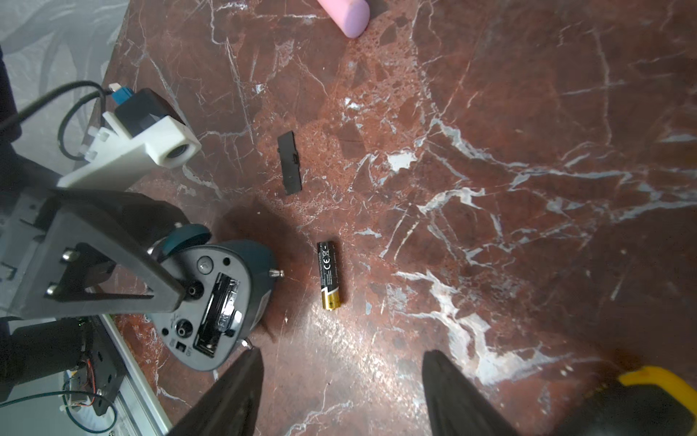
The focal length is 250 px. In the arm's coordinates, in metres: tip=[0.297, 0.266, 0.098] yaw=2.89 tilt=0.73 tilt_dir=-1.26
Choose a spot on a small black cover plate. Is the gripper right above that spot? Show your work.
Small black cover plate: pixel (290, 163)
Where the gripper would land: (396, 311)
Offset right in the image ≈ -0.096 m
Offset up in the image ≈ 0.117 m
Image right, in the arm's axes = (cos(yaw), sin(yaw)) = (cos(2.89), sin(2.89)) = (-0.969, 0.249)
Image up, in the arm's axes = (-sin(yaw), cos(yaw)) = (-0.249, -0.969)
Move = offset right × image right + offset up × image up = -0.096 × (-0.969, 0.249) + 0.117 × (-0.249, -0.969) = (0.064, -0.137) m
Target = tip + move = (0.297, 0.266) + (0.064, -0.137) = (0.361, 0.129) m
Length of the move = √(0.064² + (-0.137)²) = 0.151 m
Lined up (within 0.02 m)? 0.151 ≥ 0.02, so no
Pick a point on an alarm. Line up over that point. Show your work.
Alarm: pixel (215, 301)
Where the gripper would land: (396, 311)
Offset right in the image ≈ -0.114 m
Offset up in the image ≈ 0.007 m
Image right, in the arm's axes = (cos(yaw), sin(yaw)) = (cos(2.89), sin(2.89)) = (-0.969, 0.249)
Image up, in the arm's axes = (-sin(yaw), cos(yaw)) = (-0.249, -0.969)
Move = offset right × image right + offset up × image up = -0.114 × (-0.969, 0.249) + 0.007 × (-0.249, -0.969) = (0.109, -0.035) m
Target = tip + move = (0.297, 0.266) + (0.109, -0.035) = (0.406, 0.231) m
Length of the move = √(0.109² + (-0.035)²) = 0.114 m
Lined up already (within 0.02 m)? 0.114 ≥ 0.02, so no
